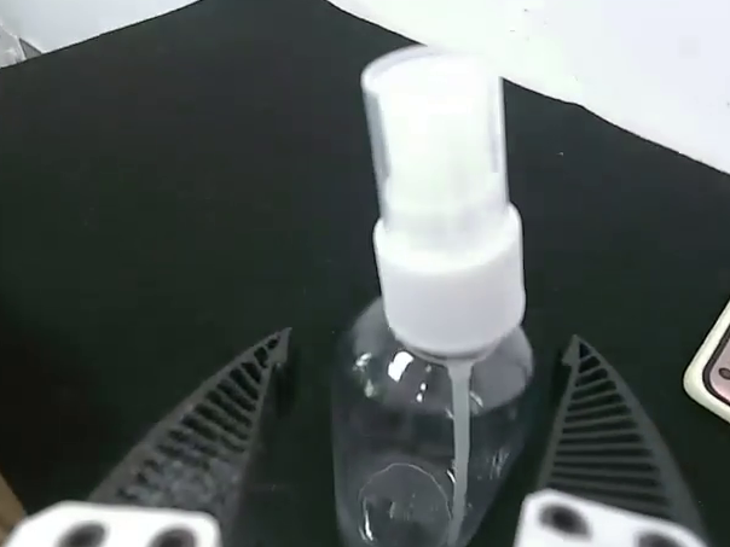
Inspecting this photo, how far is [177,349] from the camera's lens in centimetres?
20.3

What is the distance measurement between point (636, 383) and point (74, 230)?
23.7cm

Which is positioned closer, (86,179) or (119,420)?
(119,420)

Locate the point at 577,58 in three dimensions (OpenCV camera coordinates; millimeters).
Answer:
(130, -132, 336)

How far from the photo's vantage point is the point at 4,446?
179mm

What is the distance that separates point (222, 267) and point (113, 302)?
0.044 m

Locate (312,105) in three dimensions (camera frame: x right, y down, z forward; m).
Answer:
(-0.030, -0.095, 0.309)

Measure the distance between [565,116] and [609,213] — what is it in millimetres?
80

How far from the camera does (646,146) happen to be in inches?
12.04

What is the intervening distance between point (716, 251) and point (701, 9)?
0.434 feet

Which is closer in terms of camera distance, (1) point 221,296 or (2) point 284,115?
(1) point 221,296

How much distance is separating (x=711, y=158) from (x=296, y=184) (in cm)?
23.9

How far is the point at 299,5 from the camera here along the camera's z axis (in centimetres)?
38.3

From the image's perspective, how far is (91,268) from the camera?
22.8 centimetres

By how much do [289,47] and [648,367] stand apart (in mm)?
277

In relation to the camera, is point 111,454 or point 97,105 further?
point 97,105

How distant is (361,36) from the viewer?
36.2cm

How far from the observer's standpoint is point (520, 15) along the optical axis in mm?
345

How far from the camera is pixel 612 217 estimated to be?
0.262m

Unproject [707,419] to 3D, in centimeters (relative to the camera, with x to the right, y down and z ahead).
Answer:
(11.7, 5.0, 18.9)

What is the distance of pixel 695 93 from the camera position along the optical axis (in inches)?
12.01
